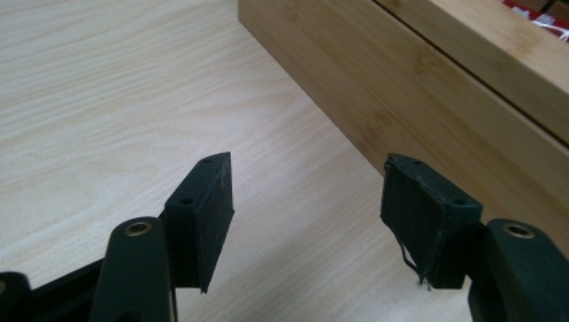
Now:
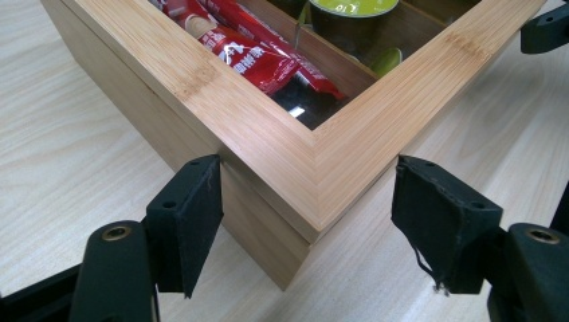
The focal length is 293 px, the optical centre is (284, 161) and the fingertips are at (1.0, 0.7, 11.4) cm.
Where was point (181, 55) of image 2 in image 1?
[488, 12]
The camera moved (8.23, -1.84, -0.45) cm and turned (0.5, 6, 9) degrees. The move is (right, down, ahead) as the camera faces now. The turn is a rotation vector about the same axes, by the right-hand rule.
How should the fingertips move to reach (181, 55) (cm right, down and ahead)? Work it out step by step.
In image 1: (488, 12)
Lens distortion: small
With the camera's turn undone = (488, 12) rotated by (-0.5, -6, -9) degrees = (421, -2)
Shift in x = 421 - 181 = 240 px
Pixels from centre = 421 - 284 = 137 px
Depth = (focal length * move right - pixels from centre * move ahead) / shift = (293 * 8.23 - 137 * (-0.45)) / 240 = (2411.39 - (-61.65)) / 240 = 2473.04 / 240 = 10.3 cm
Right of the camera = (x - centre x) * depth / focal length = (181 - 284) * 10.3 / 293 = -3.6 cm
Down from the camera = (y - centre y) * depth / focal length = (55 - 161) * 10.3 / 293 = -3.7 cm
From the fingertips = (right, down, depth) - fingertips = (-3.6, -3.7, 10.3) - (1.0, 0.7, 11.4) = (-4.6, -4.4, -1.1) cm
Between the fingers? no
